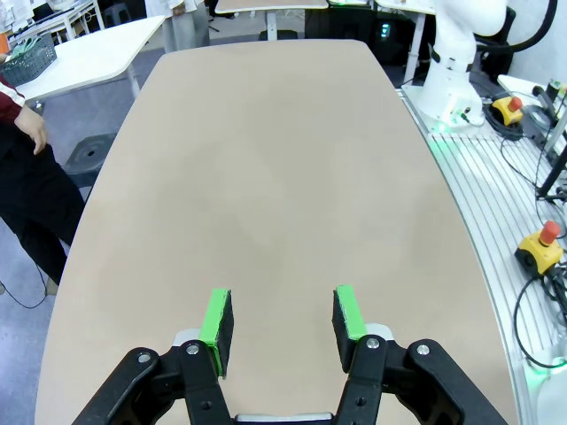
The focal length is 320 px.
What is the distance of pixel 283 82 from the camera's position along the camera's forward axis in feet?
2.207

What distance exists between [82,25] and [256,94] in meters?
3.441

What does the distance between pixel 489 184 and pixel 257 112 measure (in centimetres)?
56.8

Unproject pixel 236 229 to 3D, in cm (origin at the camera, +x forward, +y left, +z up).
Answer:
(43.6, 6.3, -1.6)

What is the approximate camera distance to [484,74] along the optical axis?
2.518 meters

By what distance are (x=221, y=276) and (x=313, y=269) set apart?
115 mm

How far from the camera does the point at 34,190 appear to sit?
2.358 ft

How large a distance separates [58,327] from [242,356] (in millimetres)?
259

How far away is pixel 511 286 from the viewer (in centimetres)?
50.5

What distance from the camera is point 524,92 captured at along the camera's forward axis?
0.869 meters

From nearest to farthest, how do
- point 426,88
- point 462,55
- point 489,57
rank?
point 462,55, point 426,88, point 489,57

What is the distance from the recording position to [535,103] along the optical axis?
82.4 centimetres

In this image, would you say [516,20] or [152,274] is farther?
[516,20]

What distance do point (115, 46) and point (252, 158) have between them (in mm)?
891

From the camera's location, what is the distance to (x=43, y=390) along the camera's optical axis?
288 mm

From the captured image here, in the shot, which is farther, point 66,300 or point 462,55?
point 462,55

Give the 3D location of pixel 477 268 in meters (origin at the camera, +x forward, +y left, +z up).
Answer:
(0.383, -0.269, -0.070)

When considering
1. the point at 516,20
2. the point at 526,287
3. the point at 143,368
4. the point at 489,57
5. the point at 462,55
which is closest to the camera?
the point at 143,368

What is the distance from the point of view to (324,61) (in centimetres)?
74.0

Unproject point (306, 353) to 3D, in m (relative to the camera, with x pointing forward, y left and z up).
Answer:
(0.332, -0.026, -0.149)

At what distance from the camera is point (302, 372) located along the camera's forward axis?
319 millimetres

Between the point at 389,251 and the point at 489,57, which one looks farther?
the point at 489,57

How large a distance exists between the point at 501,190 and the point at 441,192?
0.338m
